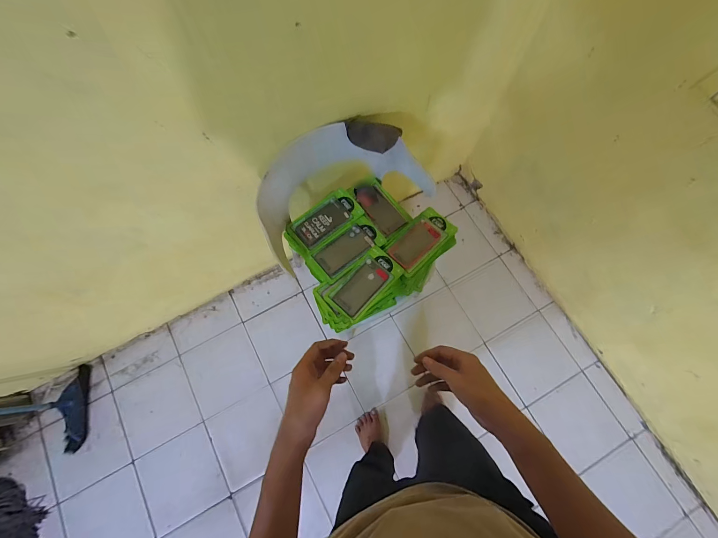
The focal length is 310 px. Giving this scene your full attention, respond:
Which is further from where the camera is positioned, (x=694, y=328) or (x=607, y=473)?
(x=607, y=473)

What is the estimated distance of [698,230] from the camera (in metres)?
0.797

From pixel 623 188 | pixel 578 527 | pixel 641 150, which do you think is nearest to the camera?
pixel 578 527

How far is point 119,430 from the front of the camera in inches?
48.56

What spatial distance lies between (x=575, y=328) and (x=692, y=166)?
803 millimetres

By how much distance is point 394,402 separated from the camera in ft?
4.013

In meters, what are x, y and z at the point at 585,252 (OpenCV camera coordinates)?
(0.799, -0.059, 1.109)

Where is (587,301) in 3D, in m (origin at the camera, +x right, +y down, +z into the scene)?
(0.875, 0.123, 1.205)

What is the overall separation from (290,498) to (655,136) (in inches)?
42.82

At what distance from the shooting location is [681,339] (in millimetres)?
960

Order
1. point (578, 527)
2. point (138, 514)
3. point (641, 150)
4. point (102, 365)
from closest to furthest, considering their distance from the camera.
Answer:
point (578, 527), point (641, 150), point (138, 514), point (102, 365)

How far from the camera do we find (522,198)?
48.69 inches

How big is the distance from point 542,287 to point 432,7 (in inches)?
45.85

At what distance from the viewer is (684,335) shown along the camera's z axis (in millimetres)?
945

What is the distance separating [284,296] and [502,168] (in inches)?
41.66

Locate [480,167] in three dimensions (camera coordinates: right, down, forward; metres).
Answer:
(0.521, -0.436, 1.349)

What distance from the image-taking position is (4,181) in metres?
0.648

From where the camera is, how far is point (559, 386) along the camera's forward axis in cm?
129.2

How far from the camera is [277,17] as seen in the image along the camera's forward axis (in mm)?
1062

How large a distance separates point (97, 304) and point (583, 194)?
177.1 centimetres

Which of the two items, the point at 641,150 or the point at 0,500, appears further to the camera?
the point at 0,500

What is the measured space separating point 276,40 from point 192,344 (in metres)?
1.231

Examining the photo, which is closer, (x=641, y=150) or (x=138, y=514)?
(x=641, y=150)
